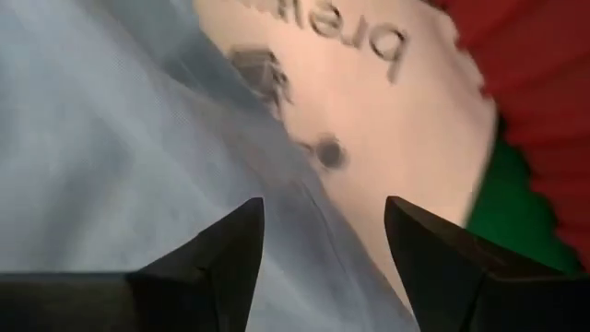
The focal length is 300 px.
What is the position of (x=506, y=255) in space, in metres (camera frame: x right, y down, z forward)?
(0.047, 0.020, 0.066)

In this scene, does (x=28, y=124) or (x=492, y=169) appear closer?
(x=28, y=124)

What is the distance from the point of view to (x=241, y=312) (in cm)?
8.3

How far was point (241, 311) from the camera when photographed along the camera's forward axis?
83 millimetres

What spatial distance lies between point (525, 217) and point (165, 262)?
0.209 meters

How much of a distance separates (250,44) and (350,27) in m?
0.060

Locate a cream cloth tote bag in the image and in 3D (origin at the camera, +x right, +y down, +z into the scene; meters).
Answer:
[387, 101], at (0.053, -0.038, 0.174)

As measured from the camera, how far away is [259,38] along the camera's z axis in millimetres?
172

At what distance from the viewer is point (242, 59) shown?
0.554ft

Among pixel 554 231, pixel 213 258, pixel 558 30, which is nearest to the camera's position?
pixel 213 258

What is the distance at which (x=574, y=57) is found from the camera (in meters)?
0.127

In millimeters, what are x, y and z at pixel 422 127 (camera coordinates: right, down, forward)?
(74, -23, 174)

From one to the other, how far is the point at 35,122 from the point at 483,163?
23.8cm

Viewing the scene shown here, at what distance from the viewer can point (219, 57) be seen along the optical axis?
16.0cm

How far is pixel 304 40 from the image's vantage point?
174mm

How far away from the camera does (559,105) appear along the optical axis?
0.470ft

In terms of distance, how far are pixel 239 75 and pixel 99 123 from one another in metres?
0.073
